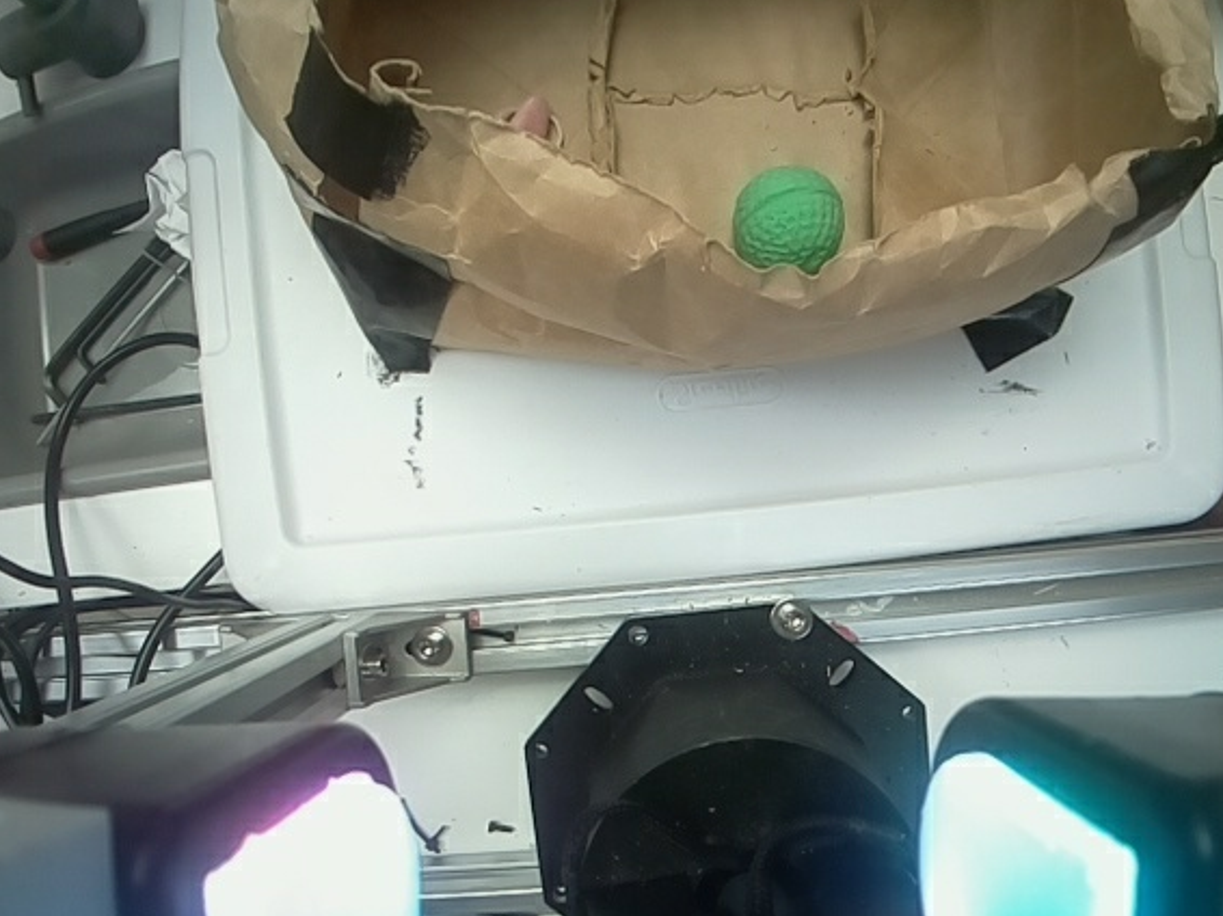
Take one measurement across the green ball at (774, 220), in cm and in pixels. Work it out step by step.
Real span ~ 3.8 cm
Opposite edges: (733, 220), (843, 220)
Span in the image = 843 - 733 = 110 px
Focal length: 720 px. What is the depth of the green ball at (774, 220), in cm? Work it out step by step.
Distance from the camera = focal length * real span / span in the image = 720 * 3.8 / 110 = 24.9 cm
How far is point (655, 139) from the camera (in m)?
0.271
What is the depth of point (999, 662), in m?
0.276
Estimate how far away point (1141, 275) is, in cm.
27.0
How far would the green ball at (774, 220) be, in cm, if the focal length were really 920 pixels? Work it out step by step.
Distance from the camera = focal length * real span / span in the image = 920 * 3.8 / 110 = 31.8 cm
